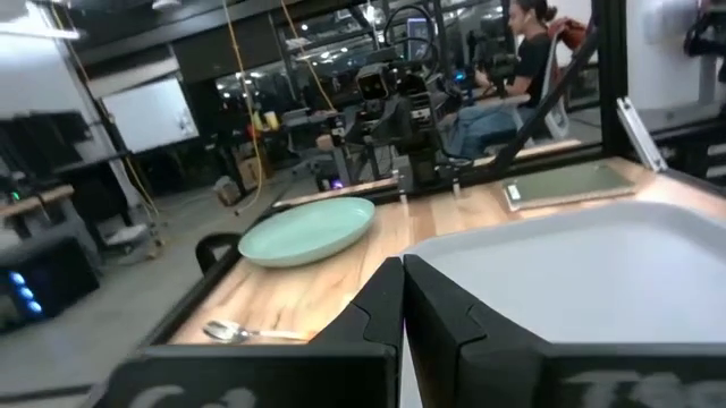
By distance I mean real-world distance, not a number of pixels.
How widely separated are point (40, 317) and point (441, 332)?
158.45 inches

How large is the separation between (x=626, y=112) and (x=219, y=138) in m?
4.731

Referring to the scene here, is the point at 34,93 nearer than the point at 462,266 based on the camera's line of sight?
No

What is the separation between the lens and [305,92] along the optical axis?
4.579m

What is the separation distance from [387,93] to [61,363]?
2805mm

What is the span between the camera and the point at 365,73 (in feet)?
1.873

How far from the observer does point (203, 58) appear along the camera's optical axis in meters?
4.391

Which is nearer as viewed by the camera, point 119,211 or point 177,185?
point 119,211

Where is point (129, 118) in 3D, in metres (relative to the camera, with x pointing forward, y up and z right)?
(4.406, 1.083, -2.864)

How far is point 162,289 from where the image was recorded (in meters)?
2.972

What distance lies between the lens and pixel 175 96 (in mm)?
4384

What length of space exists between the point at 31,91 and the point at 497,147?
472.9cm

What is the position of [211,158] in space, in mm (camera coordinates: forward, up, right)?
(4781, 650, -2023)

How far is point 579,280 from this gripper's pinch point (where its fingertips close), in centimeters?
35.3

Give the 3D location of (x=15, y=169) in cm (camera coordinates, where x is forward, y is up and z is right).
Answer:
(324.8, 34.4, -313.5)

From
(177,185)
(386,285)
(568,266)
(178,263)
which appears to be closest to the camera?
(386,285)

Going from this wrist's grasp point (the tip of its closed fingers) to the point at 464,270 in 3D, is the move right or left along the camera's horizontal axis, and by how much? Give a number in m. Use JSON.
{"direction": "right", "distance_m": 0.111}

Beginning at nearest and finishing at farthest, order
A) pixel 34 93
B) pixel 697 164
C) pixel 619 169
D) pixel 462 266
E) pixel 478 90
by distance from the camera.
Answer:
pixel 462 266
pixel 619 169
pixel 697 164
pixel 478 90
pixel 34 93

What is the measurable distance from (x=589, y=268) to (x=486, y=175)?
1.216 ft

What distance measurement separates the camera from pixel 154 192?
4.810 meters

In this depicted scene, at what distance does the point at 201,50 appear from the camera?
171.69 inches

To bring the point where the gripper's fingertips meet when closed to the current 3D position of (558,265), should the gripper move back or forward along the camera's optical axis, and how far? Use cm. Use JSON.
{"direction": "forward", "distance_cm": 30.7}

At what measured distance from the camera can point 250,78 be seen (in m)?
4.490

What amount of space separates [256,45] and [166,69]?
112.3 cm

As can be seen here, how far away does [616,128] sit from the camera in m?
0.687

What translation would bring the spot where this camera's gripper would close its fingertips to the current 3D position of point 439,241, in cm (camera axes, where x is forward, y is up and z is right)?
(39.3, -2.7, 8.9)

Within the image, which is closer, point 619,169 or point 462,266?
point 462,266
